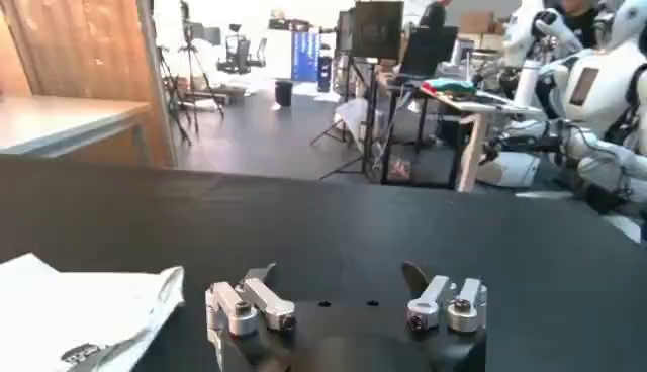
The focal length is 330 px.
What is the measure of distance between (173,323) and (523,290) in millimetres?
375

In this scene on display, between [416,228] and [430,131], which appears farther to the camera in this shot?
[430,131]

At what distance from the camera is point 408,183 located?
269.8 cm

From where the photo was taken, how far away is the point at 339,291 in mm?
360

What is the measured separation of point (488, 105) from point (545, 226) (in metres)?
1.10

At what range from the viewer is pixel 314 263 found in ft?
1.32

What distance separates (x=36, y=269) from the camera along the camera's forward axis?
352 mm

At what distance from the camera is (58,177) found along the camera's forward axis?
592mm

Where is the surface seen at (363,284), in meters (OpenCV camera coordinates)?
(0.043, 0.106, 0.372)

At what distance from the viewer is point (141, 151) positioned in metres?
1.23

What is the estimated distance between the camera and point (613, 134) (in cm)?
142.5

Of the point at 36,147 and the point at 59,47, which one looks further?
the point at 59,47

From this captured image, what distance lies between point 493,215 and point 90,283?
1.822 ft

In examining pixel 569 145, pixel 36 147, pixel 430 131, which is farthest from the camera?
pixel 430 131

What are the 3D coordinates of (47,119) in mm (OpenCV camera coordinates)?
(-795, -202, 929)

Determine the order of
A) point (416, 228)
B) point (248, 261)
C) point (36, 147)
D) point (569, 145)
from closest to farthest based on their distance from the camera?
point (248, 261) < point (416, 228) < point (36, 147) < point (569, 145)

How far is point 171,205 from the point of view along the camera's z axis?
0.52 meters

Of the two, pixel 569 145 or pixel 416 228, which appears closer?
pixel 416 228

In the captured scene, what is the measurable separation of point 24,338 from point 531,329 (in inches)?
18.13

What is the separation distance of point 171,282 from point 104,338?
75 millimetres

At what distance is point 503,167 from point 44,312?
2.68 metres

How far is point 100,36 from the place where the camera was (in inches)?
49.69

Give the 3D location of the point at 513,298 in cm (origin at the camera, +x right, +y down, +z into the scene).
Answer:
(20.7, 11.9, 36.1)
